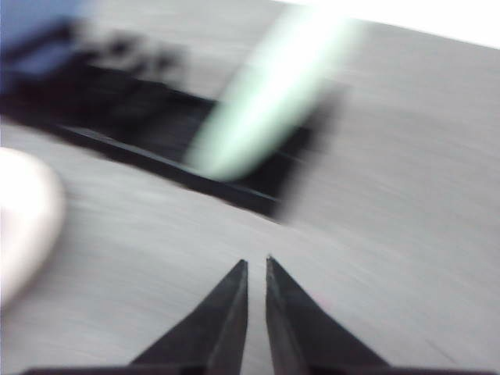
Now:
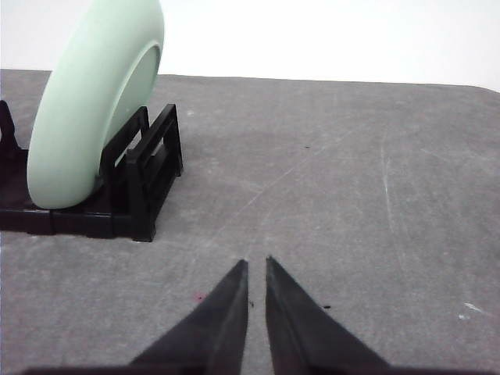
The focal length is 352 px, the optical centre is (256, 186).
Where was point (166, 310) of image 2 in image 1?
hidden
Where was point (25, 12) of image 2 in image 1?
out of view
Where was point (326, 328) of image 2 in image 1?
on the gripper
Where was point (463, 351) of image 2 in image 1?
out of view
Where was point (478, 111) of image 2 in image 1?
out of view
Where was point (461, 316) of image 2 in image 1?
out of view
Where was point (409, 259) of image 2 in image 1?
out of view
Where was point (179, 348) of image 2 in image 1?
on the gripper
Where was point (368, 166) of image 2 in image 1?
out of view
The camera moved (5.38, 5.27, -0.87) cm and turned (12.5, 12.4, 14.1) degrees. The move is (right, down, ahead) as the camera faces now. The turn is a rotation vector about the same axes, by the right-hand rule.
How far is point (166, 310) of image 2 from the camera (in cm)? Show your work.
Match in image 1: hidden, so can't triangulate
Depth by eye: about 24.5 cm
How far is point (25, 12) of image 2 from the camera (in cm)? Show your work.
Match in image 1: out of view, so can't triangulate
Depth by eye: about 64.6 cm
